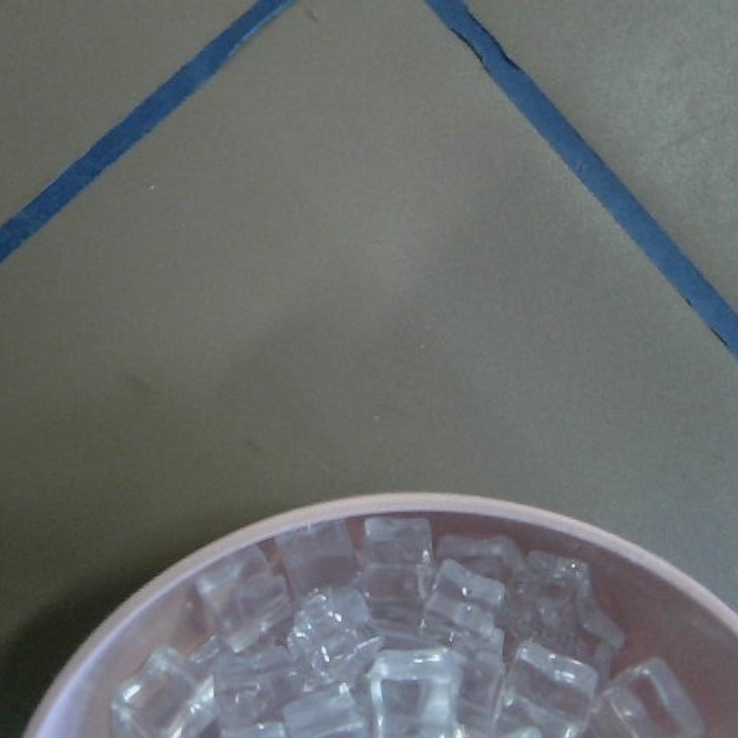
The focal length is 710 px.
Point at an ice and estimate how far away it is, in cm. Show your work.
Location: (644, 703)
Endpoints: (598, 698), (689, 698)
Apparent size = 689 - 598 = 91 px
Physical size ≈ 2.5 cm
Depth = focal length × physical size / apparent size = 710 × 2.5 / 91 = 19.5 cm
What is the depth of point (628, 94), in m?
0.248
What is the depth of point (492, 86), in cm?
25.0
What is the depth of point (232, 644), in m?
0.212
